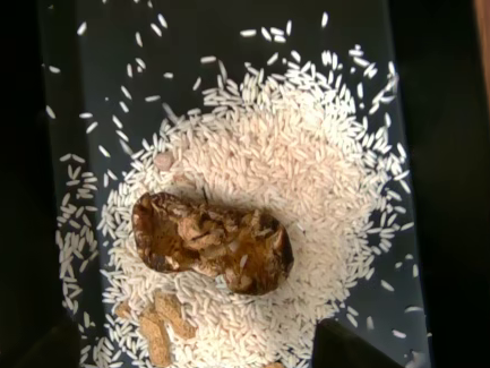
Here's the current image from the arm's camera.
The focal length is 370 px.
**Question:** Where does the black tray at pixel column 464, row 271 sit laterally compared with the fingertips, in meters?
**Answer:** The lateral shift required before the jaws line up with the black tray at pixel column 464, row 271 is 0.106 m right.

